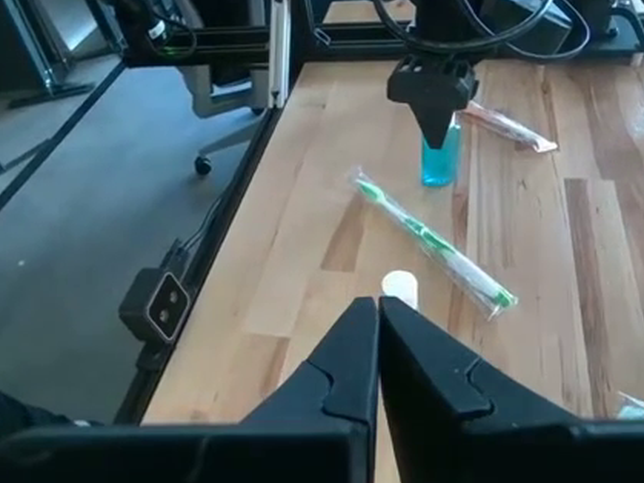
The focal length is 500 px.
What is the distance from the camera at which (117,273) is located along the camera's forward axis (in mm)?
1611

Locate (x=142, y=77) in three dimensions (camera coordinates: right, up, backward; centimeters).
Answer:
(-90.0, 82.1, -248.9)

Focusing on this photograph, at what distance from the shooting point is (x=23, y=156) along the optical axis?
214.8cm

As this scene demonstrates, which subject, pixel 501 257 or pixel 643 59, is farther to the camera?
pixel 643 59

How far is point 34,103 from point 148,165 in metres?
0.958

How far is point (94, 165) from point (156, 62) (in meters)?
1.451

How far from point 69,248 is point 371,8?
140.6cm

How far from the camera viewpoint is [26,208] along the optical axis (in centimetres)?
190.9

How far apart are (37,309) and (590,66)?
1.611 m

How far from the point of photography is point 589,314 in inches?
14.64

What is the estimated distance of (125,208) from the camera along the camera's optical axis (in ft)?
5.961

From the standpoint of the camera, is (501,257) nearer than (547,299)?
No

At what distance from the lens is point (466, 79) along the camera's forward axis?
1.097 ft

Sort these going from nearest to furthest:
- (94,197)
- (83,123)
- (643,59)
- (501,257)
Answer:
(501,257) < (643,59) < (94,197) < (83,123)

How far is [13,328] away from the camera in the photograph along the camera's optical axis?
1.529m

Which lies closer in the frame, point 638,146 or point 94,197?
point 638,146

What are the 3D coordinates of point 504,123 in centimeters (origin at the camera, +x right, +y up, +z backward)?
(19.5, 12.5, -52.1)

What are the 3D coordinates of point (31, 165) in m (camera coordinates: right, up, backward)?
(-1.209, 0.317, -2.083)

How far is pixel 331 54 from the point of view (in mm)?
667

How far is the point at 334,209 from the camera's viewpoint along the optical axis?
0.487 m

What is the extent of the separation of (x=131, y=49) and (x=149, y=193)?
1.175 meters

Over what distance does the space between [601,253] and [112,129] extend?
2172mm

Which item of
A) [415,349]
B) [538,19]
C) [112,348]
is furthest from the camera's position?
[112,348]
